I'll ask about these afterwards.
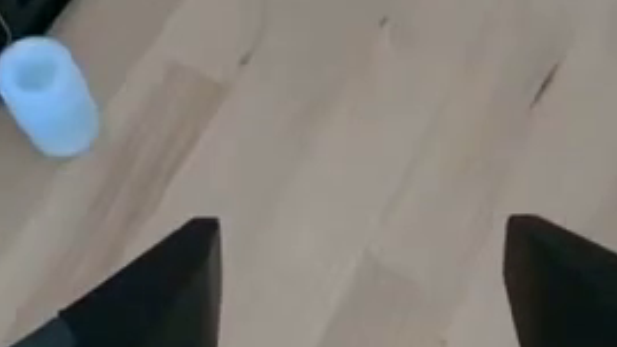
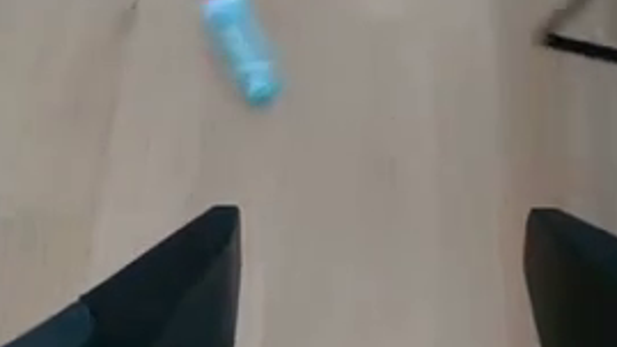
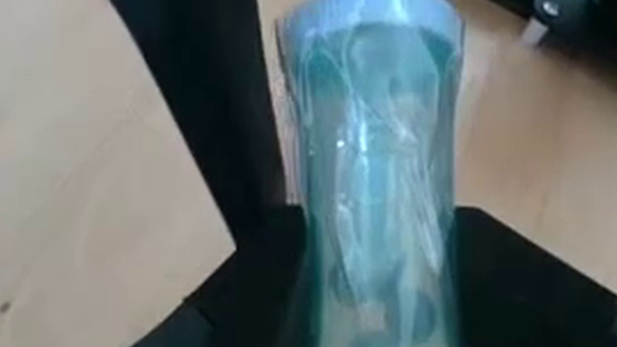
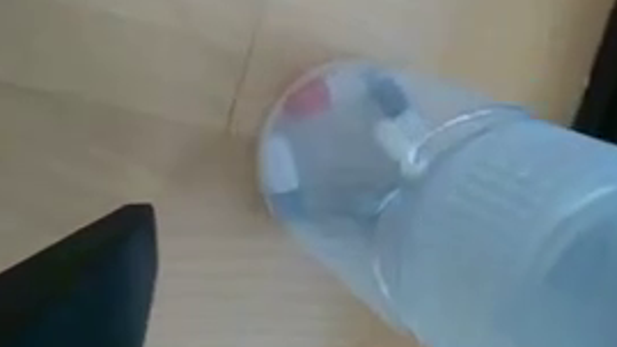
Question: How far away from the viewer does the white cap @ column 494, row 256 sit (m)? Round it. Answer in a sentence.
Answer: I'd say 0.08 m.

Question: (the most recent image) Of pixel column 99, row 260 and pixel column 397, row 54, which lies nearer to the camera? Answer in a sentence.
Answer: I'd say pixel column 99, row 260.

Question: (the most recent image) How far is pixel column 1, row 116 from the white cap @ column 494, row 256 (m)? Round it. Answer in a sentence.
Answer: It's about 0.07 m.

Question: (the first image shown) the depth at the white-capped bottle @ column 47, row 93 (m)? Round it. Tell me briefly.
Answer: 0.30 m or so.

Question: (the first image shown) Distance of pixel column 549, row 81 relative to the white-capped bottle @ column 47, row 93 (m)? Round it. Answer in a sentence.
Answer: They're about 0.24 m apart.

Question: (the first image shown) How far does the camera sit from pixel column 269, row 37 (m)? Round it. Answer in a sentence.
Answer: Pixel column 269, row 37 sits about 0.38 m away.

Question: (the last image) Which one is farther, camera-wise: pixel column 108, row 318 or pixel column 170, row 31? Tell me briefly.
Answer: Pixel column 170, row 31, by depth.

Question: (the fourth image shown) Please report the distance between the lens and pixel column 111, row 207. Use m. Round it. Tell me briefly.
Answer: 0.12 m, roughly.

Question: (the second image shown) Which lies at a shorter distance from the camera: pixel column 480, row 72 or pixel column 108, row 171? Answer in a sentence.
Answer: The nearer one is pixel column 108, row 171.

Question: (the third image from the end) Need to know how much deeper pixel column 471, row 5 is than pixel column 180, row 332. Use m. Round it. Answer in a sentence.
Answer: Pixel column 471, row 5 is farther by 0.43 m.

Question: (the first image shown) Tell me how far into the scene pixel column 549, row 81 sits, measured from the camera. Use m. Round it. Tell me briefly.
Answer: Somewhere near 0.38 m.

